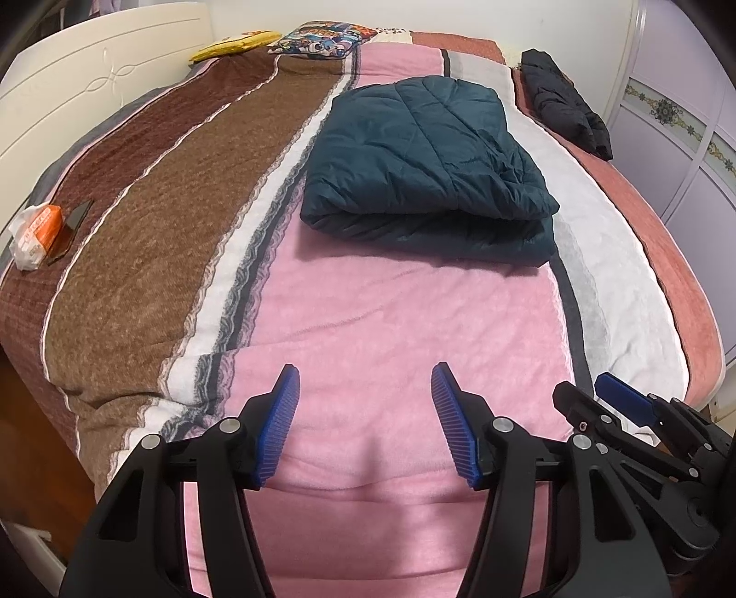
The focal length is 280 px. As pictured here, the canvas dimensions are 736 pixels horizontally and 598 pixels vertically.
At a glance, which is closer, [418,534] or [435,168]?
[418,534]

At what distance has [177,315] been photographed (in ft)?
0.714

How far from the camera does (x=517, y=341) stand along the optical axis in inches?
9.04

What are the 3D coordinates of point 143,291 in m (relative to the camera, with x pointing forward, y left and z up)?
(0.225, 0.222, 0.014)

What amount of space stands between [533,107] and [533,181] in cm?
94.9

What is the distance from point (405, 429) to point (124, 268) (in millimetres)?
335

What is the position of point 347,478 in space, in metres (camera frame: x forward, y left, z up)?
(0.166, 0.010, -0.118)

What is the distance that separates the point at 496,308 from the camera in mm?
250

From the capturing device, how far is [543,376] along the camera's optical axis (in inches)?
8.28

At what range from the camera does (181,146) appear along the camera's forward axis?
1.287ft

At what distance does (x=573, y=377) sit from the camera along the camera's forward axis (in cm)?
20.5

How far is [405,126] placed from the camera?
0.225 m

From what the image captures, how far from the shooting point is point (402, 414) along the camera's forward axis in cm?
19.7

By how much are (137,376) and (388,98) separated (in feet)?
1.226

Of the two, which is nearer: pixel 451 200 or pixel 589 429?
pixel 589 429

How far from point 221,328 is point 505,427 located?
0.219 m

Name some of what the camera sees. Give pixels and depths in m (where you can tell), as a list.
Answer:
- tissue pack (34, 234)
- white headboard (69, 92)
- dark teal quilted jacket (423, 165): 0.206 m
- black jacket (566, 101)
- wardrobe (681, 138)
- striped blanket (161, 258): 0.247 m

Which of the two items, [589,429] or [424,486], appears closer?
[589,429]
